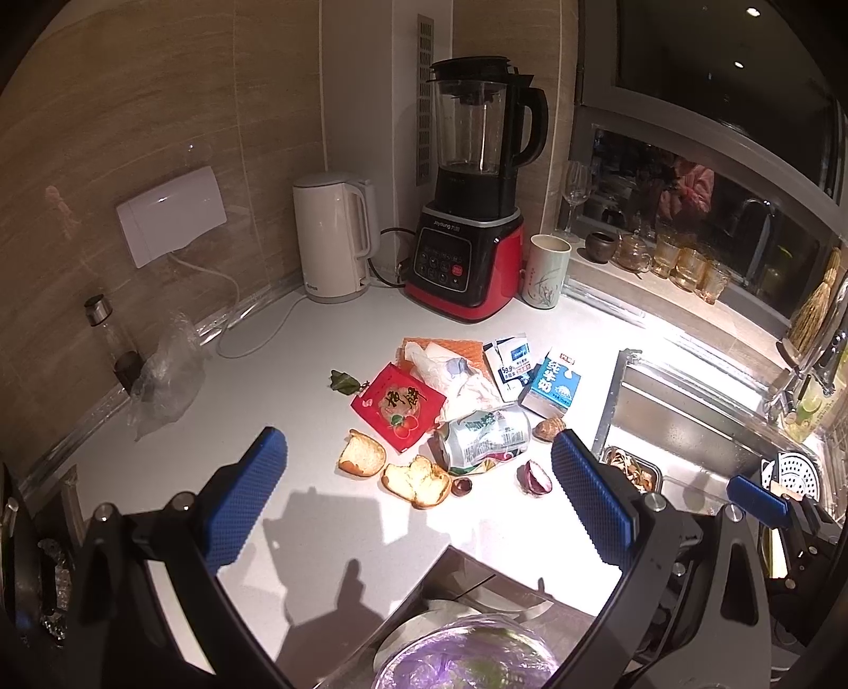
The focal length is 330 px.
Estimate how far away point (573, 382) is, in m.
0.44
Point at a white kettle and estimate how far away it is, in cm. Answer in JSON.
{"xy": [334, 204], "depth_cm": 53.1}
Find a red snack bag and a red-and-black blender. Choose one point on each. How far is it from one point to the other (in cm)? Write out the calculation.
Red snack bag: at (402, 407), depth ≈ 43.7 cm
Red-and-black blender: at (466, 266), depth ≈ 55.3 cm
Difference in the image plane ≈ 24.5 cm
Depth difference = 55.3 - 43.7 = 11.6 cm
Distance = sqrt(difference in the image plane^2 + depth difference^2) = sqrt(24.5^2 + 11.6^2) = 27.1 cm
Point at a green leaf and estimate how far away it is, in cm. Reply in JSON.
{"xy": [343, 383], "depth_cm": 48.1}
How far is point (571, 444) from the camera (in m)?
0.10
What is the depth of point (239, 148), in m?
0.46
